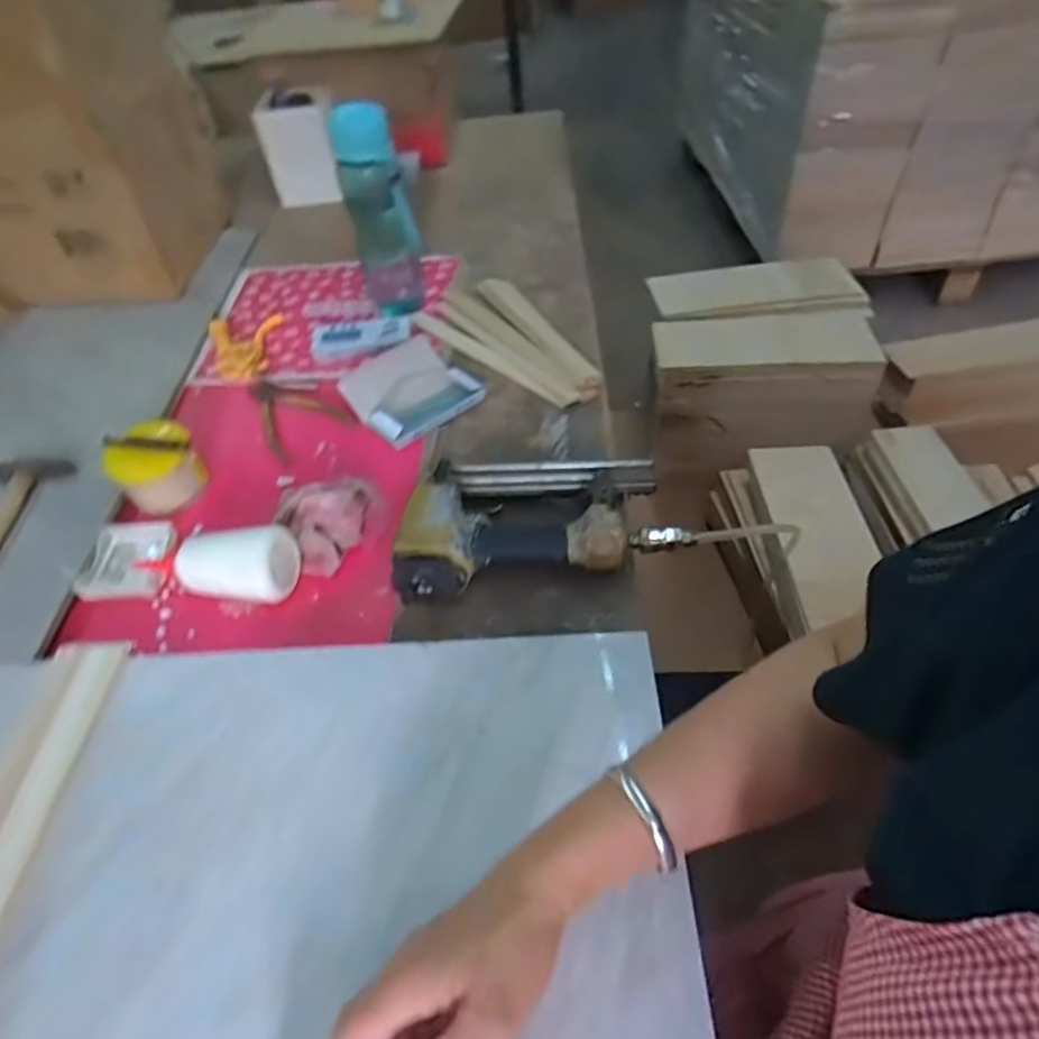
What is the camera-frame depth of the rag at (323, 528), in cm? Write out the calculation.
Opposite edges: (322, 482), (322, 577)
Real span parallel to the image plane ≈ 9.0 cm
Span in the image = 577 − 482 = 95 px
Focal length ≈ 660 px
Depth = focal length × real span ÷ span in the image = 660 × 9.0 ÷ 95 = 62.5 cm
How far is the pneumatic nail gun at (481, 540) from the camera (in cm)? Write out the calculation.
Opposite edges: (395, 540), (626, 530)
Real span parallel to the image plane ≈ 20.8 cm
Span in the image = √((626 − 395)² + (540 − 530)²) = 231 px
Depth = focal length × real span ÷ span in the image = 660 × 20.8 ÷ 231 = 59.4 cm
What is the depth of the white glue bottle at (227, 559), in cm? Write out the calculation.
Opposite edges: (170, 564), (301, 564)
Real span parallel to the image plane ≈ 11.8 cm
Span in the image = 301 − 170 = 131 px
Depth = focal length × real span ÷ span in the image = 660 × 11.8 ÷ 131 = 59.5 cm
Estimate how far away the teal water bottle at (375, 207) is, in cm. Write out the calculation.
Opposite edges: (352, 100), (409, 313)
Real span parallel to the image plane ≈ 27.0 cm
Span in the image = √((409 − 352)² + (313 − 100)²) = 220 px
Depth = focal length × real span ÷ span in the image = 660 × 27.0 ÷ 220 = 81.0 cm
